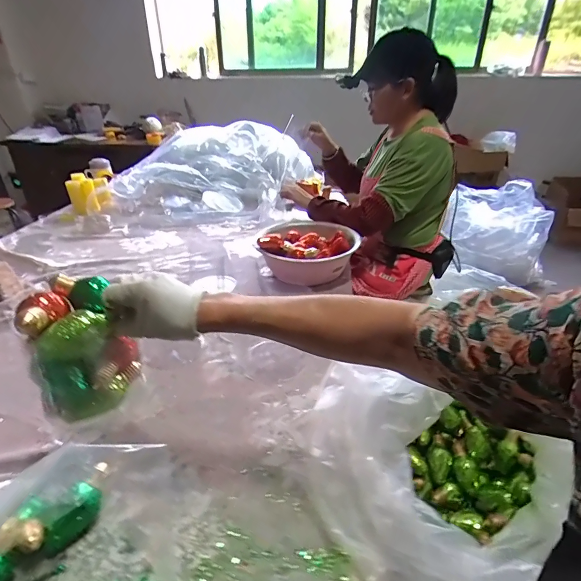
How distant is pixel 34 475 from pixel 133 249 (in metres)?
0.928

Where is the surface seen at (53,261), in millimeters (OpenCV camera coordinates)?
(-733, -91, 1153)

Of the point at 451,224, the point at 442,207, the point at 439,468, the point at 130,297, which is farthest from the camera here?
the point at 451,224

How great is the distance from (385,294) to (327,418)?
0.791 metres

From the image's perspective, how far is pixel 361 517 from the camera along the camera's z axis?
41.9cm

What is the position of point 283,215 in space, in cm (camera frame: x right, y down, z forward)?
(-2.9, -29.5, 147.0)

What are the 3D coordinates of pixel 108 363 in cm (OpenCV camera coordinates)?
(-21.1, 8.4, 43.1)

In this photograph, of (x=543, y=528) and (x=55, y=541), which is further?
(x=543, y=528)

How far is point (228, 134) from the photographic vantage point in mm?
1996

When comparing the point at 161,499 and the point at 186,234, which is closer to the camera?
the point at 161,499

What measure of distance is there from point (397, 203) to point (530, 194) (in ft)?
5.453

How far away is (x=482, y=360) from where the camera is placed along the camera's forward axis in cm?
27.8

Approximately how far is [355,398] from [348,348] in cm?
20.3

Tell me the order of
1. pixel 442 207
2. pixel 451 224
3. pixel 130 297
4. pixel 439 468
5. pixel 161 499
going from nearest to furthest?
pixel 130 297
pixel 161 499
pixel 439 468
pixel 442 207
pixel 451 224

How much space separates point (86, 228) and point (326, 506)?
4.393 feet

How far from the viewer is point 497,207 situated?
225.5 centimetres

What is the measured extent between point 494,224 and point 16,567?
2424 mm

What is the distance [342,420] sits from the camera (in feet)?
1.749

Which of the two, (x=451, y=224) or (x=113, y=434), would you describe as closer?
(x=113, y=434)

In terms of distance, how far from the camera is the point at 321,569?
0.415 meters

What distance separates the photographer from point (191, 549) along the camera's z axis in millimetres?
441

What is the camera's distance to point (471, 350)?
0.931ft

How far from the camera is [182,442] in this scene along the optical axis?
581mm
